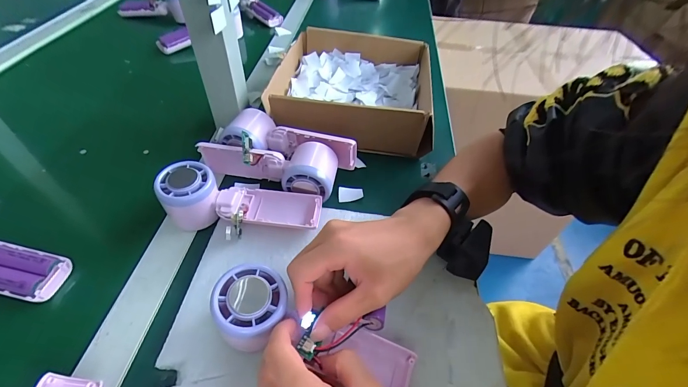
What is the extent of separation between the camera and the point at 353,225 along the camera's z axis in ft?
0.85

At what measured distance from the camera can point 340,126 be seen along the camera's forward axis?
427 mm

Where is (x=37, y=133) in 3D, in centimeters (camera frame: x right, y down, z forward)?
(-54.0, -10.6, 57.5)

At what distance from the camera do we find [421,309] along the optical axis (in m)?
0.30

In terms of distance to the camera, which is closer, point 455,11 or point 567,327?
point 567,327

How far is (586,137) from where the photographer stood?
27.9 centimetres

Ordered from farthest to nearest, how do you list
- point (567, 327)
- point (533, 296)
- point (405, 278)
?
1. point (533, 296)
2. point (567, 327)
3. point (405, 278)

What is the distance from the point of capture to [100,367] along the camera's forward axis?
0.853 ft

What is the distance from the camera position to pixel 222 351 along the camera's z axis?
26.8cm

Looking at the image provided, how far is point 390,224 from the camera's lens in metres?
0.28

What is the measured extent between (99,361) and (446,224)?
31.1 centimetres

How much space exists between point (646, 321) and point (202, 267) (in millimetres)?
330

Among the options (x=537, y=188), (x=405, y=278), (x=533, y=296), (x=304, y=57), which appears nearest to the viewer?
(x=405, y=278)

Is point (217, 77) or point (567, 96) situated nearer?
point (567, 96)

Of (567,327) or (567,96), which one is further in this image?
(567,96)

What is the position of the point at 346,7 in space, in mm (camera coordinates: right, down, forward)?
(5, -498, 873)

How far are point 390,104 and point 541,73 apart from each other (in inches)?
27.34

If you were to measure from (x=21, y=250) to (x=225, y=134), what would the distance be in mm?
221

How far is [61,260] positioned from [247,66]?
522mm

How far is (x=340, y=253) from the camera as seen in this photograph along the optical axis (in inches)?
9.14

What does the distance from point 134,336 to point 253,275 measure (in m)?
0.13

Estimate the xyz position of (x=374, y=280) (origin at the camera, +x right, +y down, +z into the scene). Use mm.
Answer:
(23, 65, 245)

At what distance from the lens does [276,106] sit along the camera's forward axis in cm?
41.2
